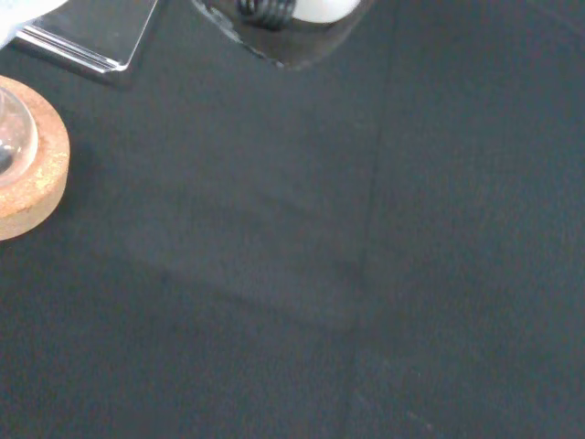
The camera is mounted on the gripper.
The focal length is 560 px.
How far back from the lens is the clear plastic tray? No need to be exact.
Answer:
approx. 35cm
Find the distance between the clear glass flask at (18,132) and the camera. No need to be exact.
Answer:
approx. 26cm
